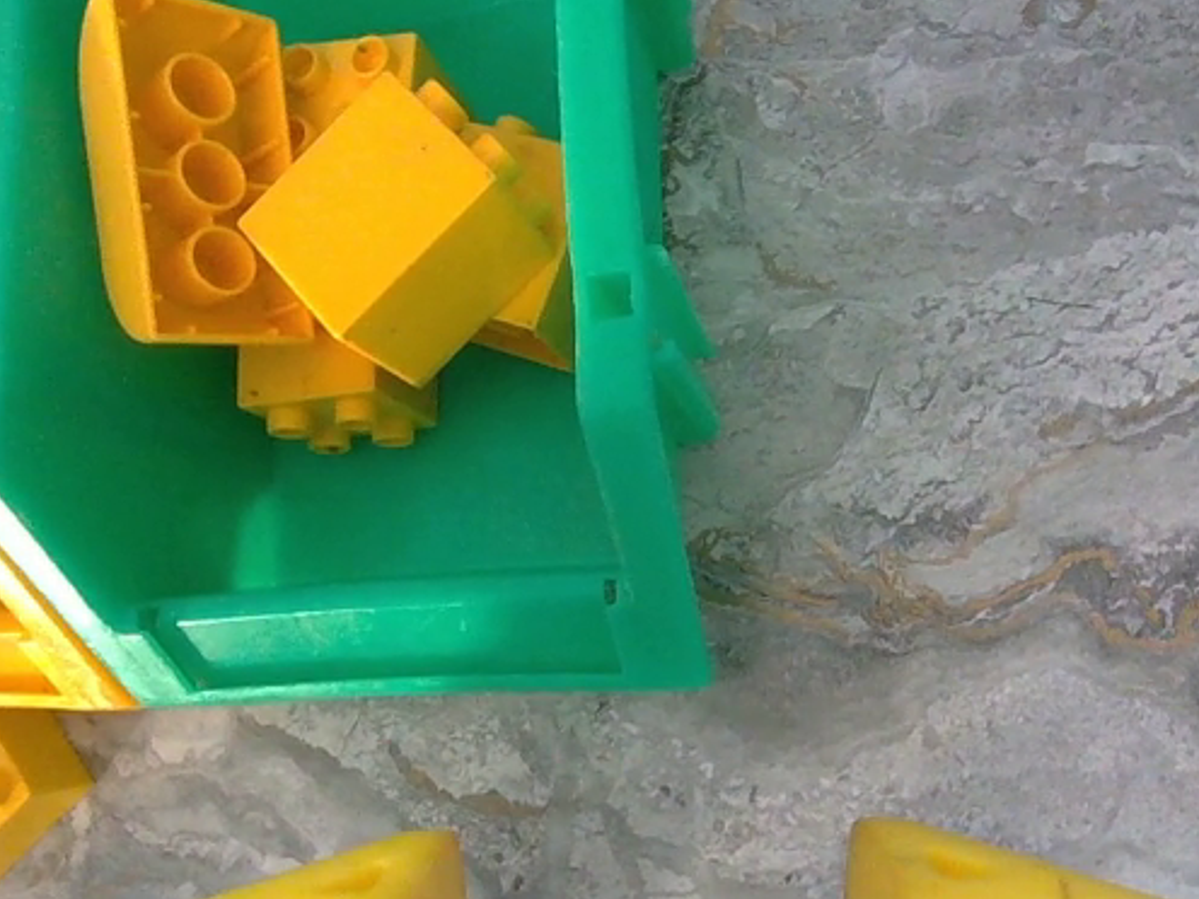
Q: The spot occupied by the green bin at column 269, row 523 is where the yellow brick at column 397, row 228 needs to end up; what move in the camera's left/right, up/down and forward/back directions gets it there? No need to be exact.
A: left by 0.05 m, down by 0.05 m, forward by 0.07 m
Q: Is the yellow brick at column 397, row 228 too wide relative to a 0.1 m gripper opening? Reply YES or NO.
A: NO
